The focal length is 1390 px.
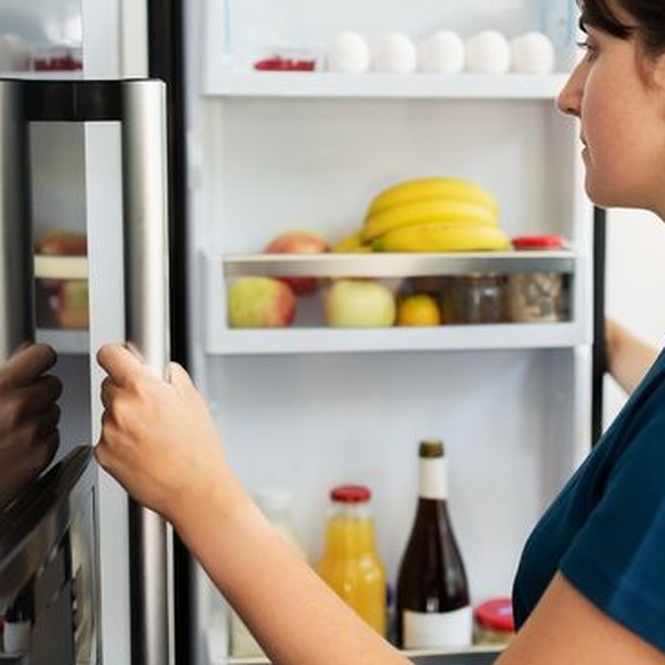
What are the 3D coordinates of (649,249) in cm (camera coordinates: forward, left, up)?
(116, -27, 7)

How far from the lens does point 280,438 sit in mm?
1205

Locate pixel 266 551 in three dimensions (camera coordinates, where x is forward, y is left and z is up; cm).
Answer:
(89, 4, -14)

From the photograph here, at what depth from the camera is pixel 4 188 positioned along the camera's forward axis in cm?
91

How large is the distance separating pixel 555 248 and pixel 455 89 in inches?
6.5

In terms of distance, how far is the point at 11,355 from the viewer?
3.11 ft

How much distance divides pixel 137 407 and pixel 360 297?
0.34 m

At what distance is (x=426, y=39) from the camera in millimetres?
1198

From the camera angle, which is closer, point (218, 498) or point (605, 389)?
point (218, 498)

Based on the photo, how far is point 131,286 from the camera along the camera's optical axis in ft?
2.85

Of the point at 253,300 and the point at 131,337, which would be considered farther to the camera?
the point at 253,300

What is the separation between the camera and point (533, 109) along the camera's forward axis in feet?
3.93

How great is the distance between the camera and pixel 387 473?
1218mm

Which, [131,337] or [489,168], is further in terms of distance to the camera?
[489,168]

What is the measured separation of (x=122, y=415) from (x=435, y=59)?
1.51ft

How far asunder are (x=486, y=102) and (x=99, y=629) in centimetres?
55

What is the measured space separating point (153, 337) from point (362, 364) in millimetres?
364

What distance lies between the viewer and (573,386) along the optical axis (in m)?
1.19

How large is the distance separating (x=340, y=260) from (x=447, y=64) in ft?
0.64

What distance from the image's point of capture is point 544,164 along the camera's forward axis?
1204 millimetres

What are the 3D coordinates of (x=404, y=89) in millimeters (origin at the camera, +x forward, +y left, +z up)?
(1170, -61, 206)
